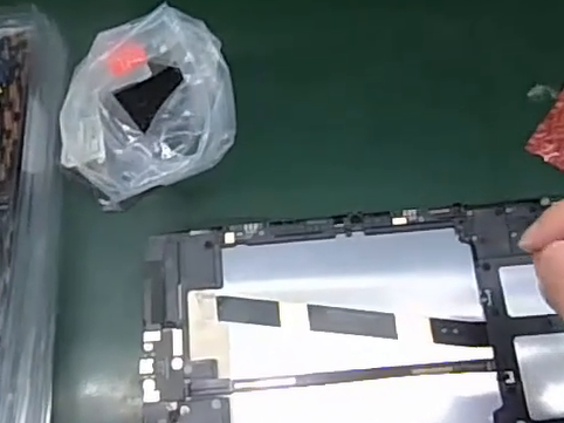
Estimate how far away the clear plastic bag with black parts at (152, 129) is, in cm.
41.5
